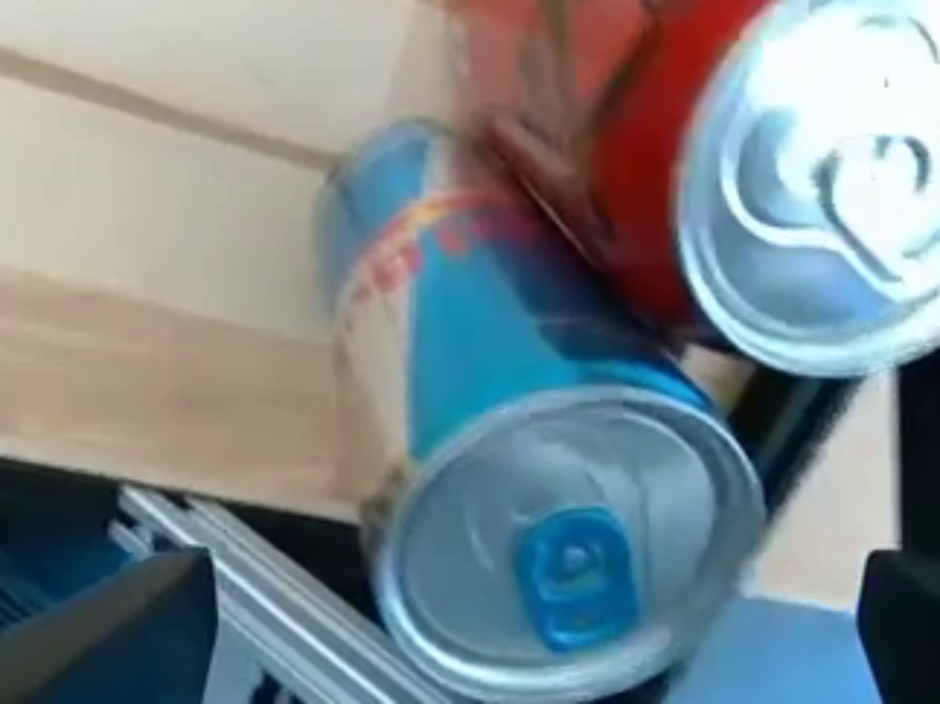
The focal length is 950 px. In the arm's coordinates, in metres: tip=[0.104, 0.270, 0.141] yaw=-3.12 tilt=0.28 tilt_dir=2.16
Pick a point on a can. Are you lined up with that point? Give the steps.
Can: at (563, 516)
Where the gripper would land: (521, 528)
Error right in the picture ≈ 0.006 m
Error up in the picture ≈ 0.002 m
Picture right, in the arm's axes = (cos(yaw), sin(yaw)) = (cos(-3.12), sin(-3.12)) = (-1.000, -0.022)
Picture up, in the arm's axes = (-sin(yaw), cos(yaw)) = (0.022, -1.000)
Move = error right × picture right + error up × picture up = 0.006 × (-1.000, -0.022) + 0.002 × (0.022, -1.000) = (-0.006, -0.002) m
Target = tip + move = (0.104, 0.270) + (-0.006, -0.002) = (0.098, 0.268) m
Length of the move = √((-0.006)² + (-0.002)²) = 0.006 m
Lined up (within 0.02 m)? 0.006 < 0.02, so yes
